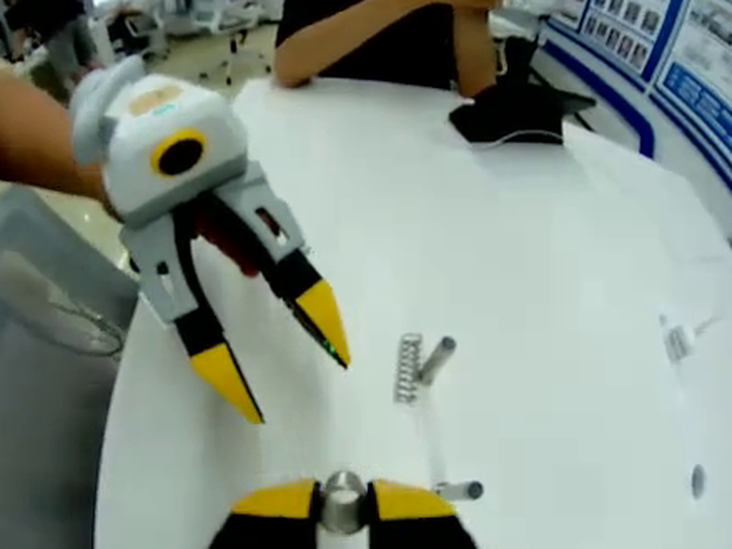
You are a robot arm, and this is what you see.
### Which has the lower depth value, the surface at (410, 338) or the surface at (613, 208)?
surface at (410, 338)

### Work out how far the surface at (554, 232) is from the camera's viewpoint. In millimetres, please. Digits only.
382

### Let me check the distance from the surface at (335, 115) to the surface at (190, 108). In millimetres, please. Digits only.
391

